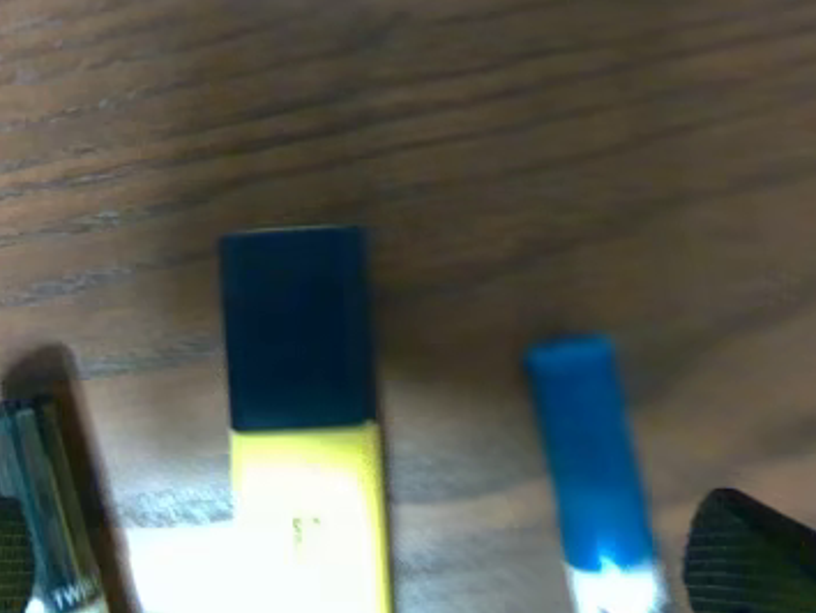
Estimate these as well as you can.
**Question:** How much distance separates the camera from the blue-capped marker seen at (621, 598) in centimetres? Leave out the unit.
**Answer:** 12.4

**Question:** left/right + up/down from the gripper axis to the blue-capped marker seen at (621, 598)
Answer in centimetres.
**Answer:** right: 4.5, down: 3.0

